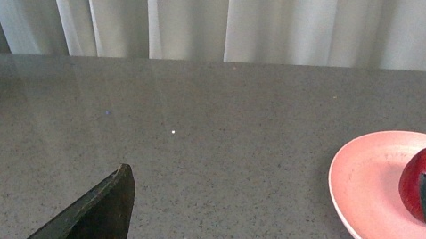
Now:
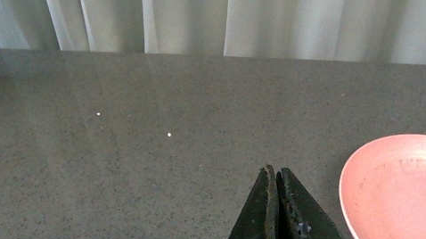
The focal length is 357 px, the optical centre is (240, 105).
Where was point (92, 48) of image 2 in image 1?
[99, 54]
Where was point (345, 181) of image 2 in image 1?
[334, 172]
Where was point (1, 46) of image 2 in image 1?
[13, 52]
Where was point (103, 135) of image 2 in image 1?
[112, 132]
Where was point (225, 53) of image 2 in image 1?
[225, 59]
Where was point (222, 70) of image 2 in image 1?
[222, 75]
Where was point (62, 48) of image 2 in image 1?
[72, 54]
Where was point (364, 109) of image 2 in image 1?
[355, 110]
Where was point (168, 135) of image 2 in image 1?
[172, 132]
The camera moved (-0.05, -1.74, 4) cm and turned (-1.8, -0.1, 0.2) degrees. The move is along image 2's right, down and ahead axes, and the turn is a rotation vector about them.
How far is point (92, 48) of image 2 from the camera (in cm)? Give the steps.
In image 1: (99, 54)
Lens distortion: small
Without the rotation = (99, 54) rotated by (1.8, 0.1, -0.2) degrees = (99, 43)
Parallax in x = 99 - 92 = 7 px, too small to triangulate
Depth ~ 69.8 cm
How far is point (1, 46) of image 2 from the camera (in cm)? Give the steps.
In image 1: (13, 52)
Lens distortion: small
Without the rotation = (13, 52) rotated by (1.8, 0.1, -0.2) degrees = (13, 41)
Parallax in x = 13 - 1 = 12 px
Pixels from centre = 13 - 240 = -227 px
Depth = (focal length * move right - pixels from centre * move ahead) / parallax = (357 * (-0.05) - (-227) * 4) / 12 = (-17.85 - (-908)) / 12 = 890.15 / 12 = 74.2 cm
